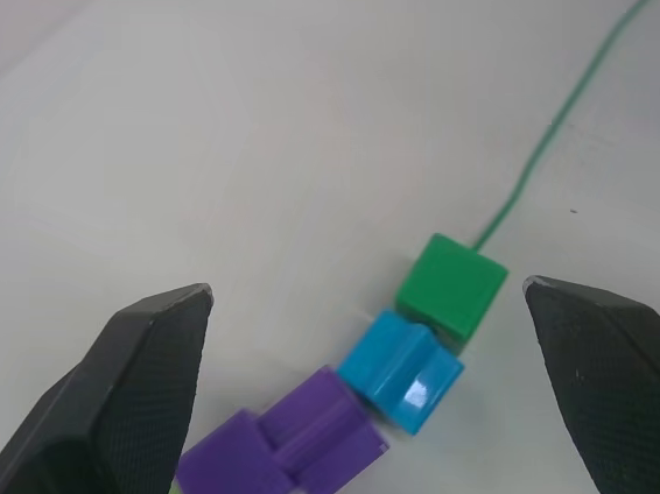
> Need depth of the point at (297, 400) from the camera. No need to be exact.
15 cm.
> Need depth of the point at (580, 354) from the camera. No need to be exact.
8 cm.
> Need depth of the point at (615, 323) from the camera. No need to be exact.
7 cm.
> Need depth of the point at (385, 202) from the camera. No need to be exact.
22 cm.
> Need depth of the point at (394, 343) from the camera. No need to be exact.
16 cm.
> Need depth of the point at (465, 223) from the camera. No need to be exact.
20 cm.
